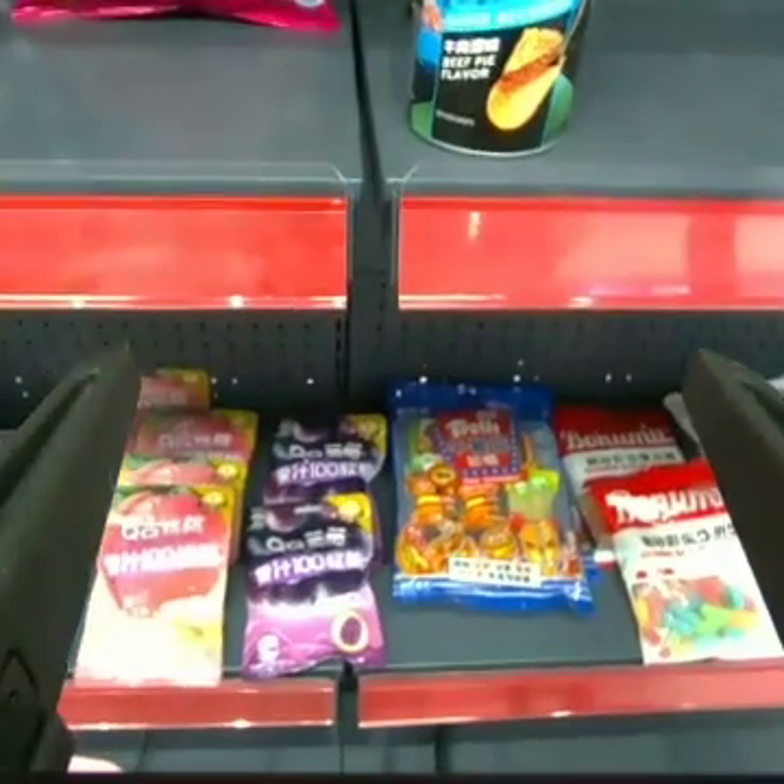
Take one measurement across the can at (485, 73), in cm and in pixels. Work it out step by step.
True size ≈ 5.8 cm
Opposite edges: (414, 69), (571, 80)
Apparent size = √((571 - 414)² + (80 - 69)²) = 157 px
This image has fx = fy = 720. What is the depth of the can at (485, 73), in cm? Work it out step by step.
Distance = focal length × true size / apparent size = 720 × 5.8 / 157 = 26.6 cm
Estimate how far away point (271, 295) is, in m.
0.255
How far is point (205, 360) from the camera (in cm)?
70.8
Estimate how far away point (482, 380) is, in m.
0.732
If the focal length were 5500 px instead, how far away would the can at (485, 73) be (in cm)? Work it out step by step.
Distance = focal length × true size / apparent size = 5500 × 5.8 / 157 = 203.2 cm
